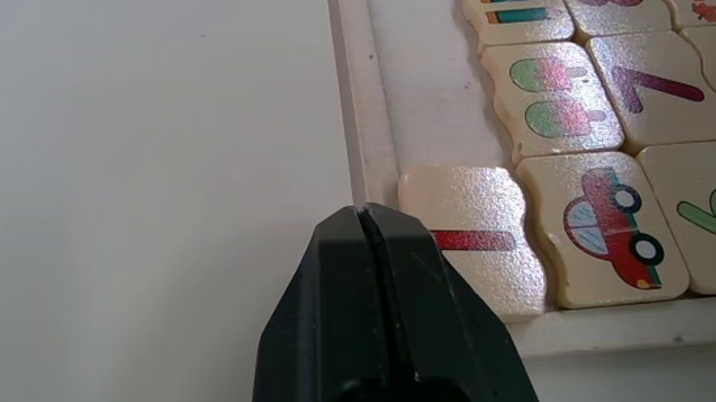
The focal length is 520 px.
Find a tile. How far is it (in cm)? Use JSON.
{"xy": [598, 221], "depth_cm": 11.6}
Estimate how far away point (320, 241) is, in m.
0.081
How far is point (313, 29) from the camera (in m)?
0.153
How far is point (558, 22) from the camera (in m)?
0.146
